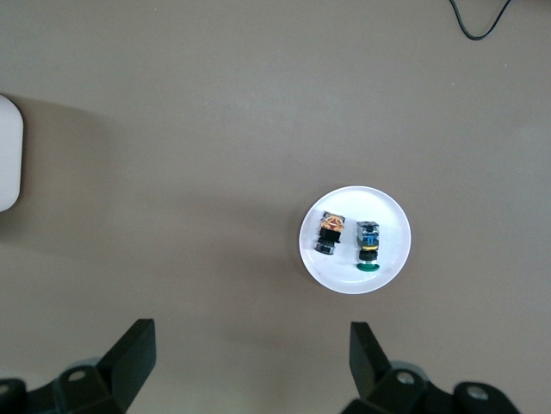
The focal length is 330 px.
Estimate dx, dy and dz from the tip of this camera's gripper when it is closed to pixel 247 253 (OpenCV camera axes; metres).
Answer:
(-0.042, 0.018, 0.420)

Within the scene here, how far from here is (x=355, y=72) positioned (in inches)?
21.04

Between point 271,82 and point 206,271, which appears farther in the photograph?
point 206,271

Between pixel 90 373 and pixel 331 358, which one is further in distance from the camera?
pixel 331 358

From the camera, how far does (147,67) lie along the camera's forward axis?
541mm

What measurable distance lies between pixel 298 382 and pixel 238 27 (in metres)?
0.629

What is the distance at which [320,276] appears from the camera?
576mm

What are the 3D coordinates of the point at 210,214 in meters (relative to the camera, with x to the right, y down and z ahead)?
(-0.116, 0.010, 0.575)

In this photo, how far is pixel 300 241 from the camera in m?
0.565

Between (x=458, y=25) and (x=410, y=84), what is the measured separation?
0.376ft

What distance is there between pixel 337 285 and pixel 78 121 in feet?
1.712

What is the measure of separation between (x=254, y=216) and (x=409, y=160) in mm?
276

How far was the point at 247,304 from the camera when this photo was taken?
1.965 ft

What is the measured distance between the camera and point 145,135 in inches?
21.95

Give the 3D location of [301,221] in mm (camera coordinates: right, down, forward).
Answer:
(41, 22, 574)

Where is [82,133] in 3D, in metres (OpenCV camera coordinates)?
(-0.331, -0.127, 0.559)

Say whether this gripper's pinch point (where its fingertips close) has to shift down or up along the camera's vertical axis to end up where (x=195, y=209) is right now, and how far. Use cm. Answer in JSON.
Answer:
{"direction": "up", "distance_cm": 5.8}

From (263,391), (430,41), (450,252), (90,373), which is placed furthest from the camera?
(263,391)

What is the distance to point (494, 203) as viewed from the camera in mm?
561

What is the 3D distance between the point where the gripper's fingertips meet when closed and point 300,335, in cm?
47.7

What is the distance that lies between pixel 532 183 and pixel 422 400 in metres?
0.606

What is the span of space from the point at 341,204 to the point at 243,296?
23.7 centimetres

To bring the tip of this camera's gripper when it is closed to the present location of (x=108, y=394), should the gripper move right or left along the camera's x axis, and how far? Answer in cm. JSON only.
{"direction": "left", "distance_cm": 4.2}

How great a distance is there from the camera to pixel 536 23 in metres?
0.517

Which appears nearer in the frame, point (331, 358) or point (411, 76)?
point (411, 76)

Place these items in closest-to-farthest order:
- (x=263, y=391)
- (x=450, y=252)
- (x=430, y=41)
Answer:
(x=430, y=41)
(x=450, y=252)
(x=263, y=391)

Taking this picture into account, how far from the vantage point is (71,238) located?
587 millimetres
